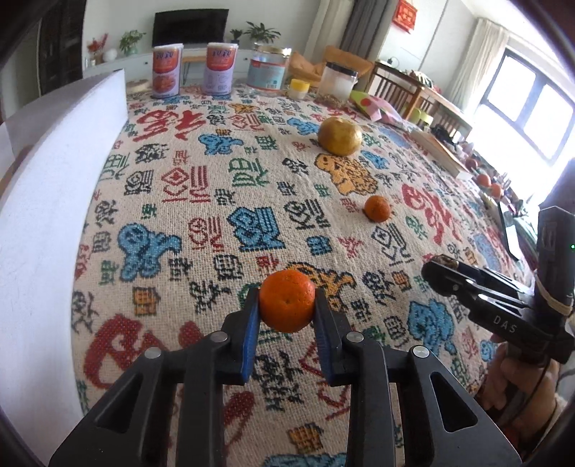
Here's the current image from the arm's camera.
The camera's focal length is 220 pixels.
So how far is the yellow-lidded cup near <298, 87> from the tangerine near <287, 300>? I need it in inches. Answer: Roughly 20.0 in in a straight line.
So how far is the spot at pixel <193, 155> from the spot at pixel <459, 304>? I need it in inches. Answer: Roughly 14.7 in in a straight line.
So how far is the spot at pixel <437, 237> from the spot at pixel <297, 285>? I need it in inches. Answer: Roughly 10.3 in in a straight line.
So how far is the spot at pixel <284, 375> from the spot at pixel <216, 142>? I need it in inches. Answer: Roughly 10.9 in in a straight line.
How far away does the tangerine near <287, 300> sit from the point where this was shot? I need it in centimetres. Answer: Maybe 10.3 cm.
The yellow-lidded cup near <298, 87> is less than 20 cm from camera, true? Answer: no
